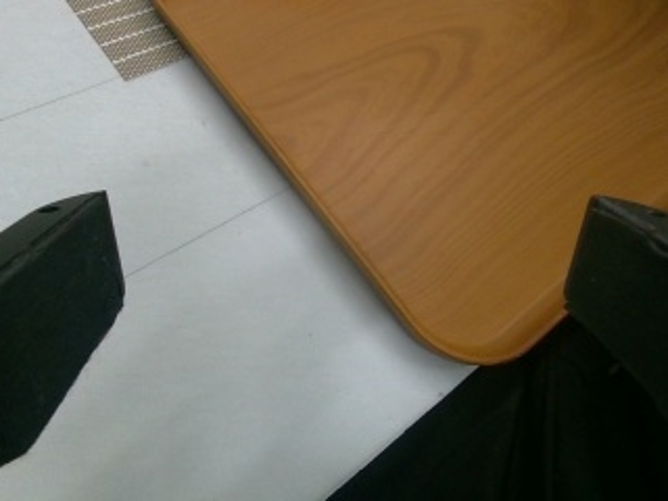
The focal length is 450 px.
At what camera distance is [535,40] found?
27.0 centimetres

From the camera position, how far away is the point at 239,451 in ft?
0.497

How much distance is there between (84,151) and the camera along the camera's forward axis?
188mm

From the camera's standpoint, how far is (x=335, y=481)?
0.506 feet

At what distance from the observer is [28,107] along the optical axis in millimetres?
192

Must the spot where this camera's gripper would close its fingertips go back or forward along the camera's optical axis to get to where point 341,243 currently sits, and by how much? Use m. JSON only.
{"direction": "forward", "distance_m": 0.080}

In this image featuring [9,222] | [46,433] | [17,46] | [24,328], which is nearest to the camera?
[24,328]

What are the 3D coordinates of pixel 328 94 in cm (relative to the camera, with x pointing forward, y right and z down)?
(22.3, -0.3, -7.6)

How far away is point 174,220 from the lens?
0.183 m

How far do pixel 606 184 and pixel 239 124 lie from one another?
18.6 centimetres

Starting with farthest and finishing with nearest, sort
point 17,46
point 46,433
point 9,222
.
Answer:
point 17,46
point 9,222
point 46,433

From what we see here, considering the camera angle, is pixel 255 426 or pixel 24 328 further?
pixel 255 426

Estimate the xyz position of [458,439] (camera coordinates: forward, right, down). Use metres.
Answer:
(0.167, 0.045, 0.069)

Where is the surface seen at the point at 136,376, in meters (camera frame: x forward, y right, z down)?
(0.155, -0.069, 0.044)

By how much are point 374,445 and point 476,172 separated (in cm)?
13.4

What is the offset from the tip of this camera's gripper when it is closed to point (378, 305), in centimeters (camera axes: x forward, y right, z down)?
(7.8, 1.8, 2.7)

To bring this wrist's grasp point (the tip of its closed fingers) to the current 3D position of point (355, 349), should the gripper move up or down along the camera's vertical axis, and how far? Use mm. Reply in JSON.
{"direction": "down", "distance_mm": 43}

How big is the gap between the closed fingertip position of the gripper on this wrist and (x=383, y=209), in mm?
97

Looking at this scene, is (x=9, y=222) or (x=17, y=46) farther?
(x=17, y=46)

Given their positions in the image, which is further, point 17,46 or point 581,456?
point 17,46

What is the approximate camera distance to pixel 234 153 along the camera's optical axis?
0.204m

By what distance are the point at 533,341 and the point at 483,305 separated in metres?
0.023

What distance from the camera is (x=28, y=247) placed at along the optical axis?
64 mm

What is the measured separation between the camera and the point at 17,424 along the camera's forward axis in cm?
6.1

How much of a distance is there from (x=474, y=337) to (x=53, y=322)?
6.14 inches

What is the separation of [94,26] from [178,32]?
4.3 cm

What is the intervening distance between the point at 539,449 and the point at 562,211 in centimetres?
11.0
